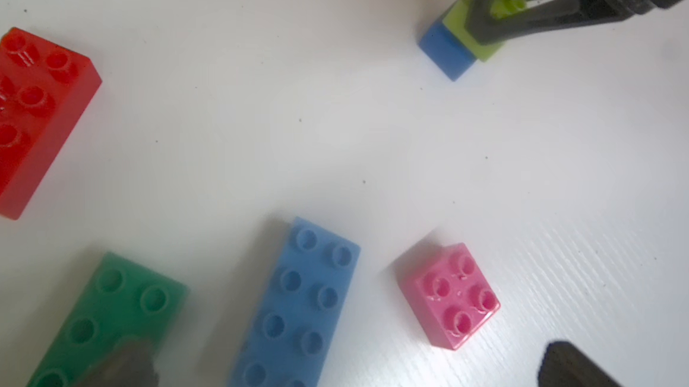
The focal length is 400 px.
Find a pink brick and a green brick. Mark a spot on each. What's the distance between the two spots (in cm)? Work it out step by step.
Pink brick: pixel (451, 297), depth ≈ 17.6 cm
Green brick: pixel (130, 302), depth ≈ 14.0 cm
Offset across the image ≈ 12.2 cm
Depth offset = 17.6 − 14.0 = 3.6 cm
Distance = √(offset across the image² + depth offset²) = √(12.2² + 3.6²) = 12.7 cm
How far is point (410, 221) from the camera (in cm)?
20.1
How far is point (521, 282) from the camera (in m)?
0.21
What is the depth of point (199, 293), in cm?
16.5
